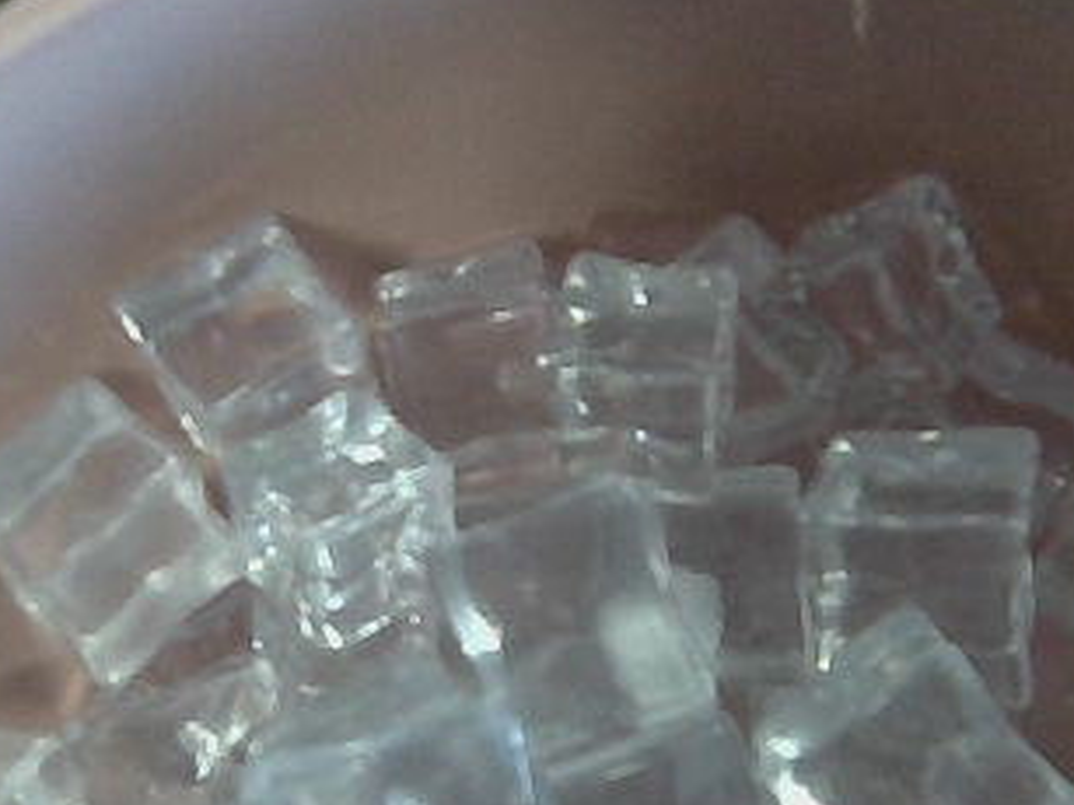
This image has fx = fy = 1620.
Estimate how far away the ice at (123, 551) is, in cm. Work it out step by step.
Actual size ≈ 2.7 cm
Edge pixels: (15, 438), (187, 618)
Size in the image = √((187 − 15)² + (618 − 438)²) = 249 px
Depth = focal length × actual size / size in the image = 1620 × 2.7 / 249 = 17.6 cm
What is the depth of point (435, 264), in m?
0.178
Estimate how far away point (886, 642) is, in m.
0.169
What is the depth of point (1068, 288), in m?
0.171
